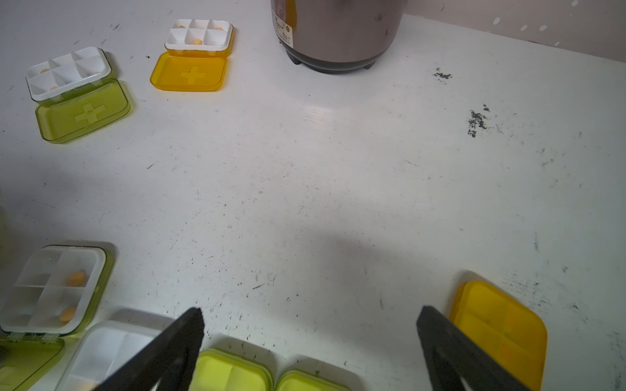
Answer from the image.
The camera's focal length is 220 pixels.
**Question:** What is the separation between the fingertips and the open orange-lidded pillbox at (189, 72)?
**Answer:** 367 millimetres from the fingertips.

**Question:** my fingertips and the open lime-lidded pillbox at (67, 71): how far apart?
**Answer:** 441 millimetres.

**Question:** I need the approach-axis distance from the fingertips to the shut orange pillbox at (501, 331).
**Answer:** About 59 millimetres, forward only.

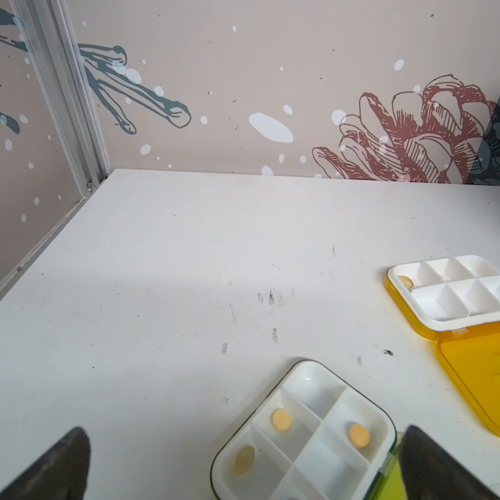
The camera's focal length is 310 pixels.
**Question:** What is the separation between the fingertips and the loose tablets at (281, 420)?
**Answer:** 101 millimetres from the fingertips.

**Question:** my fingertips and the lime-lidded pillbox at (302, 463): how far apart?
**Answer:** 97 millimetres.

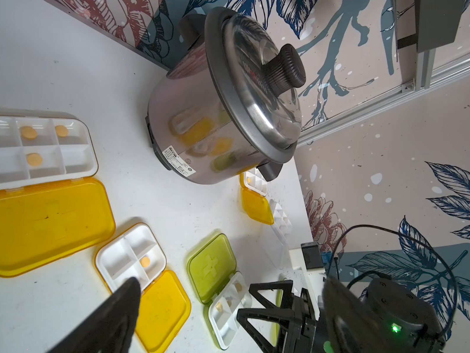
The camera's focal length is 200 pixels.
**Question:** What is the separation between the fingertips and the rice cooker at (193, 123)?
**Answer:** 184 millimetres from the fingertips.

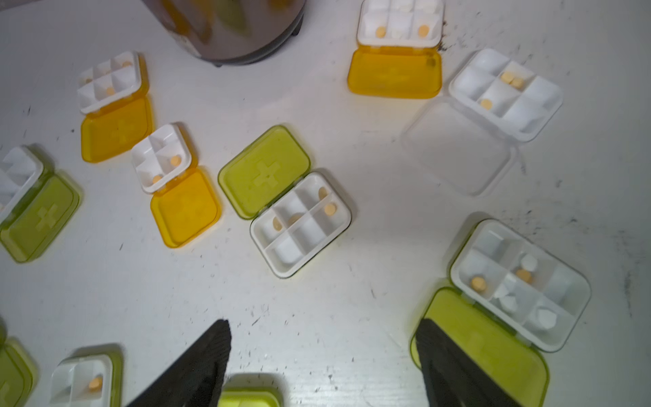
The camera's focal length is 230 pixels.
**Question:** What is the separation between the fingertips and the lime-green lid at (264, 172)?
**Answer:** 202 millimetres from the fingertips.

